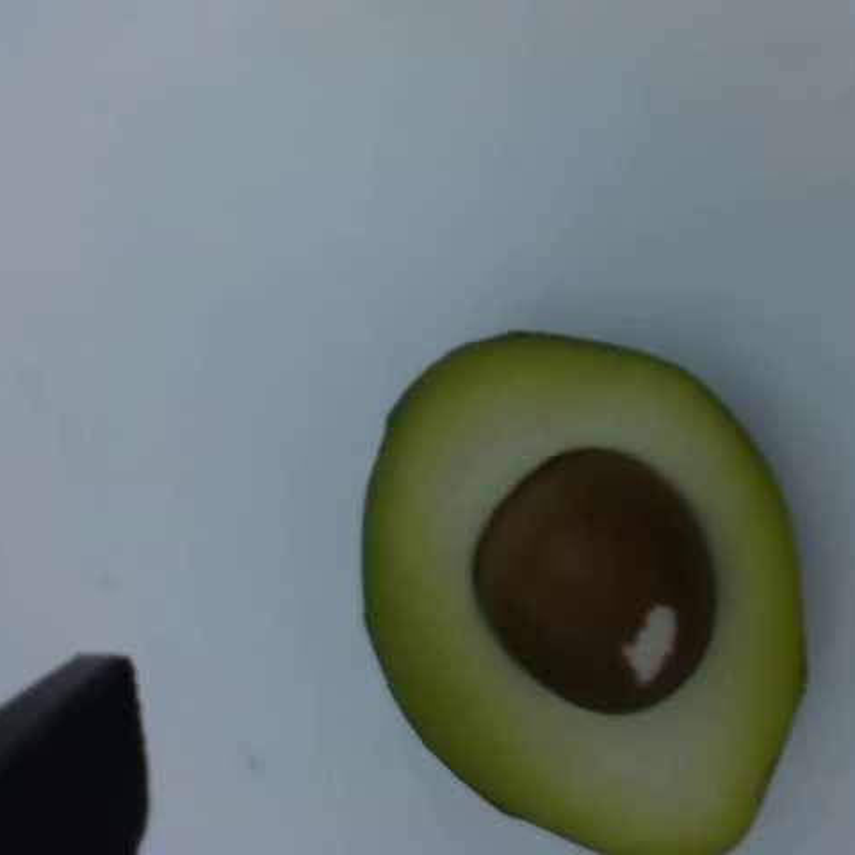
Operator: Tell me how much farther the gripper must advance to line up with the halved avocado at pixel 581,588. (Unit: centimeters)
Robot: Looks like 3.6 cm.
